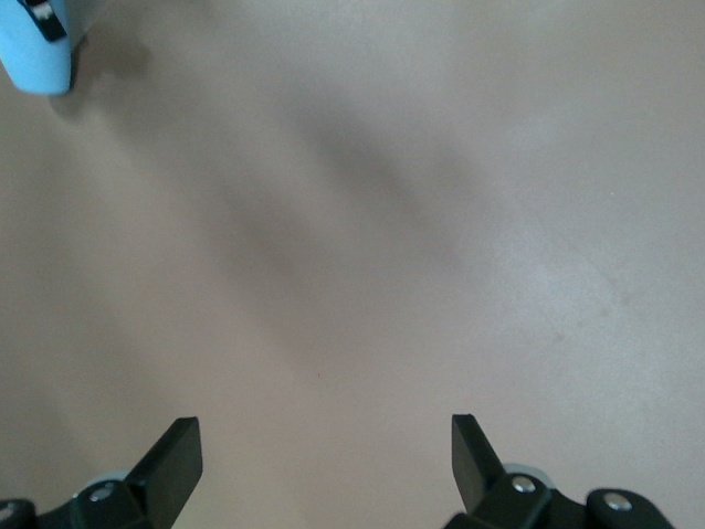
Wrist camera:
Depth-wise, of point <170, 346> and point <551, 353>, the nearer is point <551, 353>.
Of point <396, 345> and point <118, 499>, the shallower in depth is point <118, 499>.
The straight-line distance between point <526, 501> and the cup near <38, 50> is 600 millimeters.
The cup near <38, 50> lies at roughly 462 millimeters from the camera.
